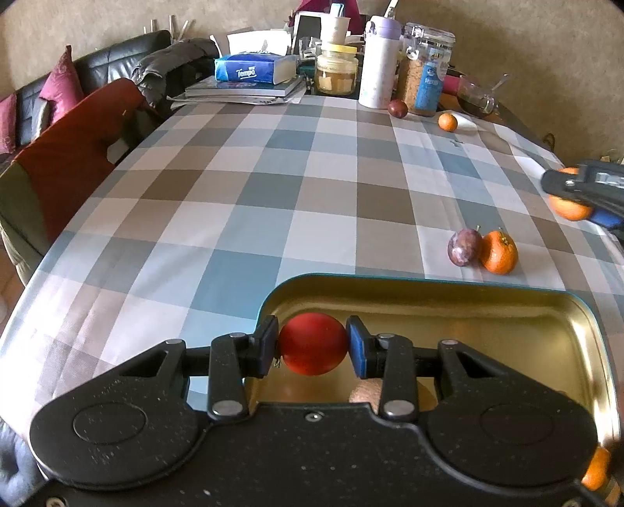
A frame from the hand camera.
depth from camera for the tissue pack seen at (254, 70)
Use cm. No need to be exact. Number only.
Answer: 51
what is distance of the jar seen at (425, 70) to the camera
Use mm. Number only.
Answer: 430
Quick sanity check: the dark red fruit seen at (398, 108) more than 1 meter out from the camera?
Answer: no
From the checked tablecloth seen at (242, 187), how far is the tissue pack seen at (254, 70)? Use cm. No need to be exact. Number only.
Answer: 37
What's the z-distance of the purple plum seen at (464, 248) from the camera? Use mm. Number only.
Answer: 233
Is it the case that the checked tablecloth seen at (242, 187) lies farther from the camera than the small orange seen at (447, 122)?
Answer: no
